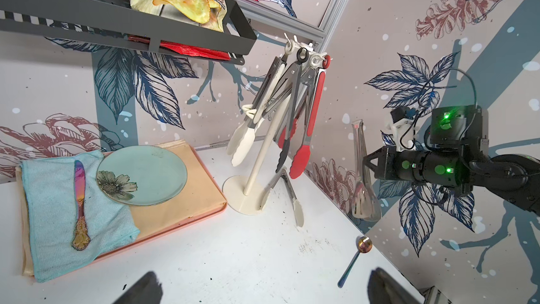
- How much reach is still needed along the approach axis to get level with the rack at column 68, row 5? No need to be exact.
- Approx. 238 mm.
- Determine the left-right offset of the rack at column 68, row 5 from the fingertips. No need to be exact.
- Left: 226 mm.
- Measure how far the rack at column 68, row 5 sits above or below the gripper's centerline in the wrist view. No need to be exact.
- Up: 124 mm.
